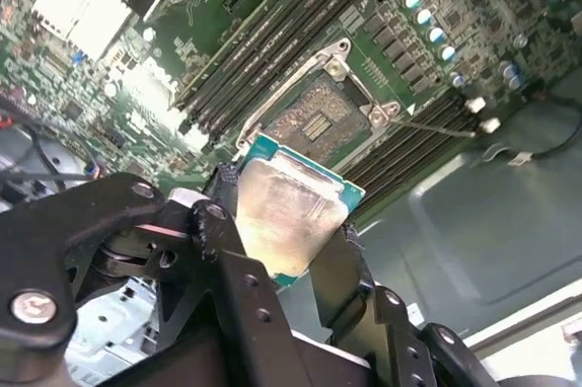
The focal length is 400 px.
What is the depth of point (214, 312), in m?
0.089
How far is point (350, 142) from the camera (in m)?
0.291
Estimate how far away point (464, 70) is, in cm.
26.3
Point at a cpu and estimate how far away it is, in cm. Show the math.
Location: (290, 208)
Edges: (236, 183), (326, 241)
Span in the image = sqrt((326 - 236)**2 + (241 - 183)**2) = 107 px
True span ~ 4.1 cm
Depth = focal length * true span / span in the image = 400 * 4.1 / 107 = 15.3 cm
